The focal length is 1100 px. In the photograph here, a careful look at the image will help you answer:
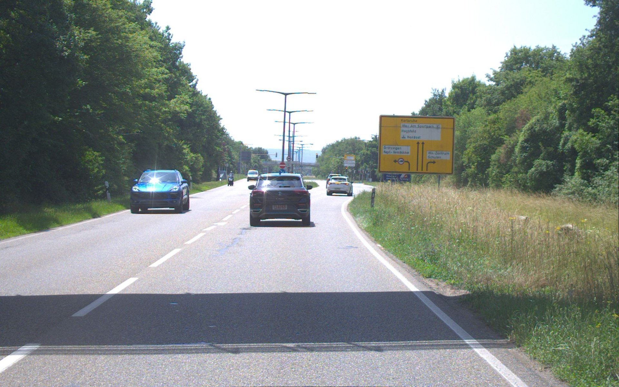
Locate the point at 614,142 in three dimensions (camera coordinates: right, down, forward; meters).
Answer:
(18.64, -2.87, 67.12)

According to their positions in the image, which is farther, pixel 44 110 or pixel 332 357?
pixel 44 110

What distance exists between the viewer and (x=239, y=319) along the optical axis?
448 inches

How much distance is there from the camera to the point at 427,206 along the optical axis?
3136cm

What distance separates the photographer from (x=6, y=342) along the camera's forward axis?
967 cm

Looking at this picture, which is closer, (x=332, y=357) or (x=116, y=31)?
(x=332, y=357)

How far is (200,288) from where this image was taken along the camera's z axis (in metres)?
14.4

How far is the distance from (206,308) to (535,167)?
2620 inches

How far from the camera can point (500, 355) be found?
931 centimetres

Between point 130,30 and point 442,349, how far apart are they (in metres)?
42.8

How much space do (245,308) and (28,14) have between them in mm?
29446

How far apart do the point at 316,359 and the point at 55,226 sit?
2140 centimetres

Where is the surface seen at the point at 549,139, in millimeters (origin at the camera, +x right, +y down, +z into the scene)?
(16910, -3478, 77083)

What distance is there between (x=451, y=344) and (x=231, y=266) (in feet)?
28.2

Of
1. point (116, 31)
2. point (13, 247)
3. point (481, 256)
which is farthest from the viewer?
point (116, 31)

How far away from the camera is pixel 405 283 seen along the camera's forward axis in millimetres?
15308

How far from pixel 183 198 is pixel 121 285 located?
27.6 m

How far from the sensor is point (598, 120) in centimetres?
7084

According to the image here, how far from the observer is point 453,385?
26.6 feet

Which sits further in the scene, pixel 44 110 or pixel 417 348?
pixel 44 110

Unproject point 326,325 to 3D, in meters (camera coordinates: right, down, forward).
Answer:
(0.19, 1.35, 11.07)

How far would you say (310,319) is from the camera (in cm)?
1150

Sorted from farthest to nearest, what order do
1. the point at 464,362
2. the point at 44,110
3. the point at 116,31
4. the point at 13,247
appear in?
the point at 116,31
the point at 44,110
the point at 13,247
the point at 464,362
